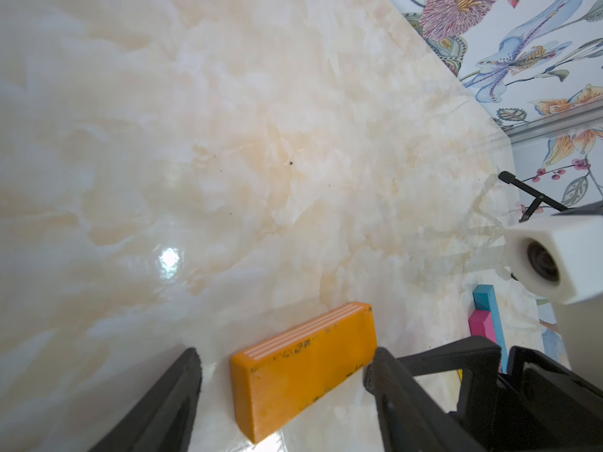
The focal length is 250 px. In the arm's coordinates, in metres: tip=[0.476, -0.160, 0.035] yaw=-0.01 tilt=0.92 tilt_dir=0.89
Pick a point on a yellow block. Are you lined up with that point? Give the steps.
Yellow block: pixel (284, 372)
Where the gripper would land if lowered vertically: (271, 356)
Offset right in the picture ~ 0.007 m
Offset up in the picture ~ -0.007 m
Picture right, in the arm's axes = (cos(yaw), sin(yaw)) = (cos(-0.01), sin(-0.01)) = (1.000, -0.010)
Picture up, in the arm's axes = (-sin(yaw), cos(yaw)) = (0.010, 1.000)
Move = offset right * picture right + offset up * picture up = 0.007 * (1.000, -0.010) + (-0.007) * (0.010, 1.000) = (0.007, -0.007) m
Target = tip + move = (0.476, -0.160) + (0.007, -0.007) = (0.483, -0.167) m
Distance to move = sqrt(0.007**2 + (-0.007)**2) = 0.010 m
Lined up (within 0.02 m)? 0.010 < 0.02, so yes
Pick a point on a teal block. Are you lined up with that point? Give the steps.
Teal block: pixel (485, 297)
Where the gripper would land if lowered vertically: (271, 356)
Offset right in the picture ~ 0.304 m
Offset up in the picture ~ 0.007 m
Picture right, in the arm's axes = (cos(yaw), sin(yaw)) = (cos(-0.01), sin(-0.01)) = (1.000, -0.010)
Picture up, in the arm's axes = (-sin(yaw), cos(yaw)) = (0.010, 1.000)
Move = offset right * picture right + offset up * picture up = 0.304 * (1.000, -0.010) + 0.007 * (0.010, 1.000) = (0.304, 0.004) m
Target = tip + move = (0.476, -0.160) + (0.304, 0.004) = (0.780, -0.156) m
Distance to move = sqrt(0.304**2 + 0.004**2) = 0.304 m
Lined up (within 0.02 m)? 0.304 >= 0.02, so no
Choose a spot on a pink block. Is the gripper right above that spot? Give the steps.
Pink block: pixel (480, 321)
Where the gripper would land if lowered vertically: (271, 356)
Offset right in the picture ~ 0.278 m
Offset up in the picture ~ -0.015 m, after correcting for the viewing angle (in raw pixels, the point is above the landing spot)
Picture right, in the arm's axes = (cos(yaw), sin(yaw)) = (cos(-0.01), sin(-0.01)) = (1.000, -0.010)
Picture up, in the arm's axes = (-sin(yaw), cos(yaw)) = (0.010, 1.000)
Move = offset right * picture right + offset up * picture up = 0.278 * (1.000, -0.010) + (-0.015) * (0.010, 1.000) = (0.278, -0.018) m
Target = tip + move = (0.476, -0.160) + (0.278, -0.018) = (0.754, -0.178) m
Distance to move = sqrt(0.278**2 + (-0.018)**2) = 0.279 m
Lined up (within 0.02 m)? 0.279 >= 0.02, so no
